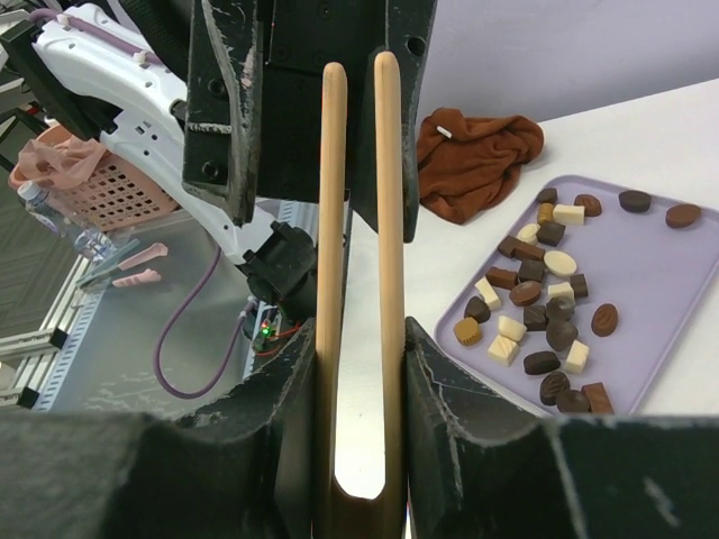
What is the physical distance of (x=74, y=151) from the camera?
2.847 ft

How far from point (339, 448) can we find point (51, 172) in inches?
27.94

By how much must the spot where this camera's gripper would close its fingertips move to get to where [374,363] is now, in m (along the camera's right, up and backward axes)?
(0.018, -0.096, -0.437)

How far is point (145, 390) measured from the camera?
0.687 meters

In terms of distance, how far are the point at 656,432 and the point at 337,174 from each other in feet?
0.295

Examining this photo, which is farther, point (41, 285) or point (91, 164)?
point (41, 285)

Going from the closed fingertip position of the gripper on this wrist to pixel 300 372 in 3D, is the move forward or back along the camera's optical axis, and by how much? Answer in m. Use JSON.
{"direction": "back", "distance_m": 0.051}

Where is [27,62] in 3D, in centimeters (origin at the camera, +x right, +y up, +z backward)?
(-27.8, 17.4, -40.8)

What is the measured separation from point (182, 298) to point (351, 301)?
0.980 feet

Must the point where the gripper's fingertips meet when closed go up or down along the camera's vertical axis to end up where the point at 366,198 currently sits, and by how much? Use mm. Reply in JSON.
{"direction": "up", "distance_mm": 42}

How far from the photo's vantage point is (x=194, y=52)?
168 millimetres

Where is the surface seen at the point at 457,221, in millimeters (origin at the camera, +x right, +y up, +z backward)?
(136, 66, -668)

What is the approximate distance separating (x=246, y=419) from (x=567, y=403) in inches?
17.90

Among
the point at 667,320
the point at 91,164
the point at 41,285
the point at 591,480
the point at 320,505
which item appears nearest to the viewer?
the point at 591,480

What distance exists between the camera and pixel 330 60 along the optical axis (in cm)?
18.7

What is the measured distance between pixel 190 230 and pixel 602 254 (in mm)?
677

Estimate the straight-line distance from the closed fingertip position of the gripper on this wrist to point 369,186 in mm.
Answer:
48

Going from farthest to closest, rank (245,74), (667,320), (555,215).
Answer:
1. (555,215)
2. (667,320)
3. (245,74)

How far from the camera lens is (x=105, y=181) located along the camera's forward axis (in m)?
0.852

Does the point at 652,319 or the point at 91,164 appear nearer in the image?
the point at 652,319

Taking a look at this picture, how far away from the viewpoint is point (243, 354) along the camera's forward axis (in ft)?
2.178

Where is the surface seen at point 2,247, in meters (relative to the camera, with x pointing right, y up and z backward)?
(-2.074, 0.127, -2.829)

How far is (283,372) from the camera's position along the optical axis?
0.098m

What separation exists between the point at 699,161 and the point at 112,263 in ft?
3.067

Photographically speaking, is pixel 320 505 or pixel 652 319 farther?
pixel 652 319

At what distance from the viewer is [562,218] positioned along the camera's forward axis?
600 millimetres

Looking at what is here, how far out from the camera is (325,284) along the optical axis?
0.366ft
